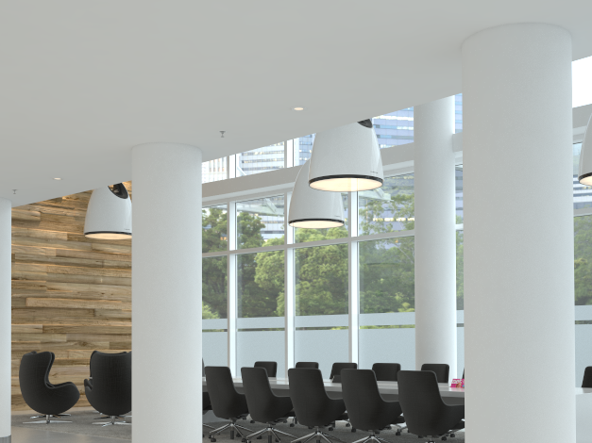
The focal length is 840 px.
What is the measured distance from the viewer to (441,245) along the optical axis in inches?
519

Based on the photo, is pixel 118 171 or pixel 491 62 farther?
pixel 118 171

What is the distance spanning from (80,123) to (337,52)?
8.75ft

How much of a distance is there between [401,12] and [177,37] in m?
1.36

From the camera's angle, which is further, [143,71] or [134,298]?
[134,298]

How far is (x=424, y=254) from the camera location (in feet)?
43.4

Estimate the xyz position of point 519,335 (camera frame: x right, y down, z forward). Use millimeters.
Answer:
(1289, 652, 4766)

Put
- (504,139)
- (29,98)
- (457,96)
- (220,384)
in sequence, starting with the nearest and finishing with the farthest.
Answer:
1. (504,139)
2. (29,98)
3. (220,384)
4. (457,96)

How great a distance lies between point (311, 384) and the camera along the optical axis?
9243 mm

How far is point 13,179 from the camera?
9.54 m

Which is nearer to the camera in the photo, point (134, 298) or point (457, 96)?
point (134, 298)

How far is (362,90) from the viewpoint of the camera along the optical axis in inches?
249

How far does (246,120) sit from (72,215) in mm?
10790

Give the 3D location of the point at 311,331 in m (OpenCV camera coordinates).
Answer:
(0.29, 2.10, 15.92)

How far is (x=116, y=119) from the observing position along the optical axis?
23.2 feet

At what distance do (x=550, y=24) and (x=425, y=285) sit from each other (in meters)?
8.40

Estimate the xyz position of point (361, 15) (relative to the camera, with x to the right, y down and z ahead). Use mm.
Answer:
(370, -1156, 4923)

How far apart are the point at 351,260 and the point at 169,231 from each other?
309 inches

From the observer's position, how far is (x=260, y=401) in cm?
982

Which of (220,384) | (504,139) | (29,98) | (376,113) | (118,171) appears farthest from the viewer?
(220,384)

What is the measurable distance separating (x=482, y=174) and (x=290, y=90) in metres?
1.86

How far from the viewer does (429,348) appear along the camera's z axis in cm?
1297

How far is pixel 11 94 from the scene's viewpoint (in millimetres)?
6400
